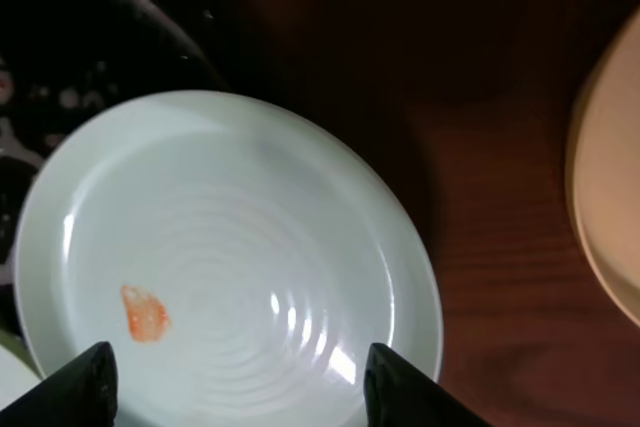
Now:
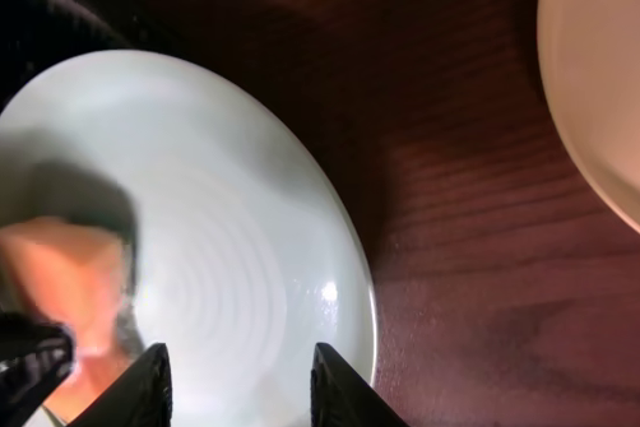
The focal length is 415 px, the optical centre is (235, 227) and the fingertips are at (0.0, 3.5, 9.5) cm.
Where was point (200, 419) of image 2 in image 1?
out of view
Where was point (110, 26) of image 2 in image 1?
[198, 47]
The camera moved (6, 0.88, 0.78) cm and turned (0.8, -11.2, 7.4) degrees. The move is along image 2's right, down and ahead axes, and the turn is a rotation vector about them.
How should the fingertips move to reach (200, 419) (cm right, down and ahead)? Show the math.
Match in image 1: out of view, so can't triangulate
Depth by eye ≈ 19.5 cm
Right of the camera = (x - centre x) × depth / focal length = (200 - 235) × 19.5 / 415 = -1.6 cm
Down from the camera = (y - centre y) × depth / focal length = (419 - 227) × 19.5 / 415 = 9.0 cm
From the fingertips = (right, down, depth) - fingertips = (-1.6, 9.0, 19.5) - (0.0, 3.5, 9.5) = (-1.6, 5.5, 10.0) cm
Between the fingers? no
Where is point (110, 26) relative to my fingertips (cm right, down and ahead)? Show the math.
Match in image 1: (198, 47)
Lens distortion: small
Without the rotation = (198, 47) rotated by (-0.8, 11.2, -7.4) degrees = (257, 55)
Parallax in x = 257 - 110 = 147 px
Pixels from centre = 257 - 235 = 22 px
Depth = (focal length × move right - pixels from centre × move ahead) / parallax = (415 × 6 - 22 × 0.78) / 147 = (2490 - 17.16) / 147 = 2472.84 / 147 = 16.8 cm
Right of the camera = (x - centre x) × depth / focal length = (110 - 235) × 16.8 / 415 = -5.1 cm
Down from the camera = (y - centre y) × depth / focal length = (26 - 227) × 16.8 / 415 = -8.1 cm
From the fingertips = (right, down, depth) - fingertips = (-5.1, -8.1, 16.8) - (0.0, 3.5, 9.5) = (-5.1, -11.6, 7.3) cm
Between the fingers? no
